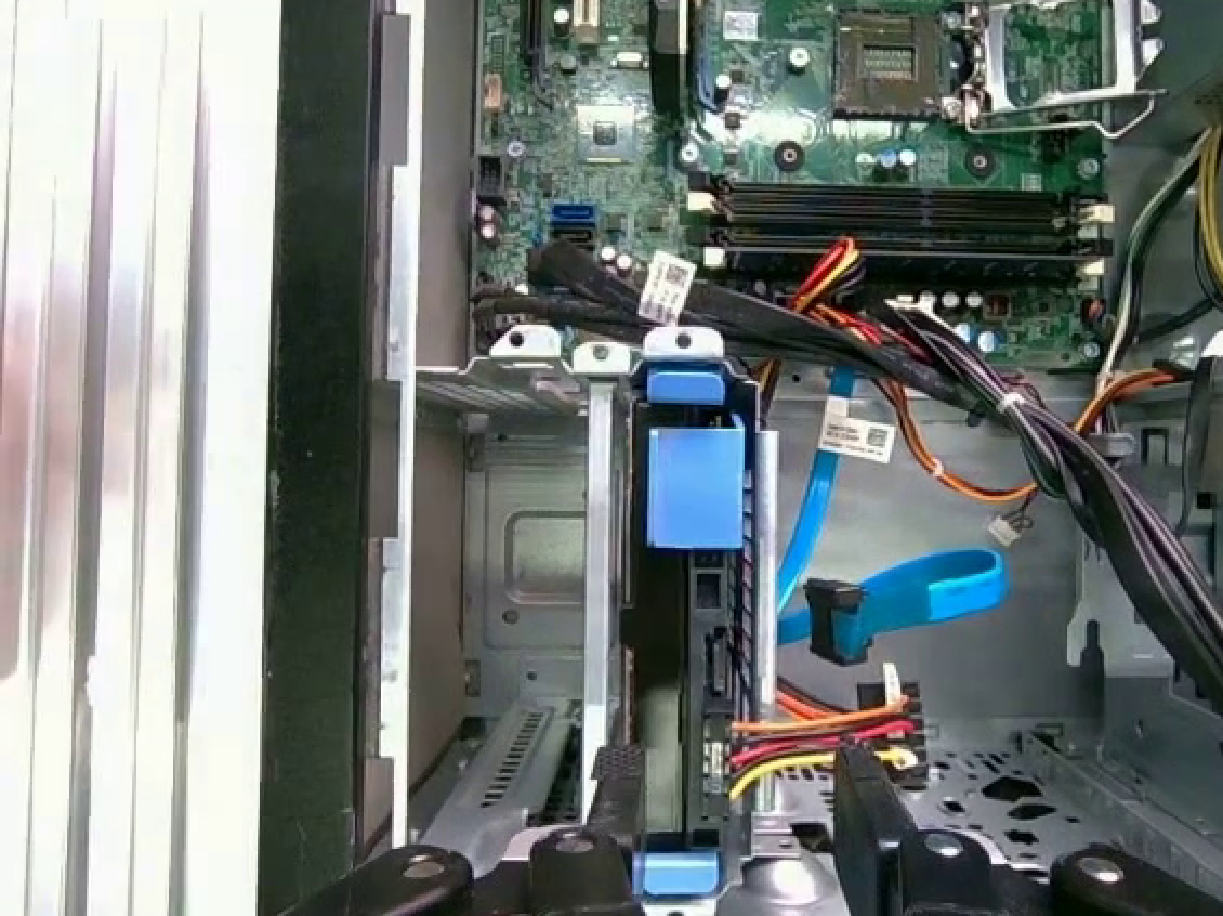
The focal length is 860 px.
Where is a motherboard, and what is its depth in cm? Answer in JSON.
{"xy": [866, 111], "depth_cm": 33.1}
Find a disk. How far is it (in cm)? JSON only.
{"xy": [700, 566], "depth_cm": 19.1}
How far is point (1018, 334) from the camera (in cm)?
33.3
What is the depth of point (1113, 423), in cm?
31.2
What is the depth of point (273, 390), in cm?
16.7
